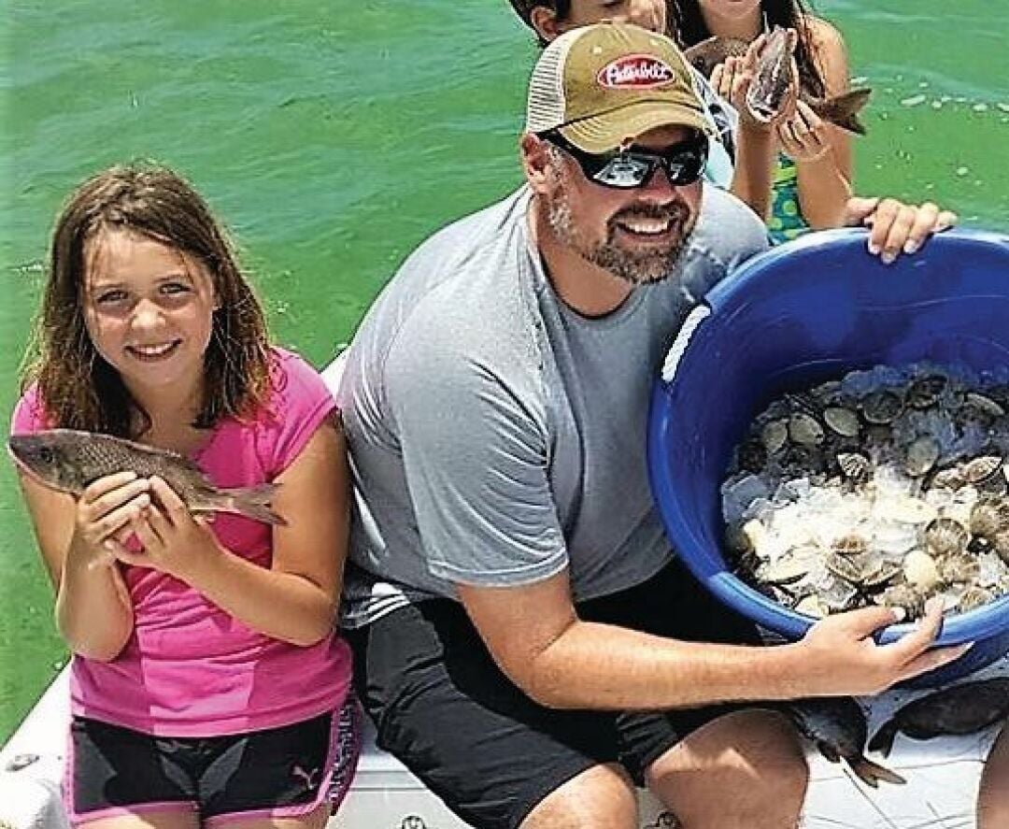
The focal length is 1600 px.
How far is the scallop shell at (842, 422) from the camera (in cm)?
239.3
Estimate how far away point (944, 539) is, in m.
2.178
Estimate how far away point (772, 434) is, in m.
2.414
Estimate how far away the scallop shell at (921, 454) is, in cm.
231.2
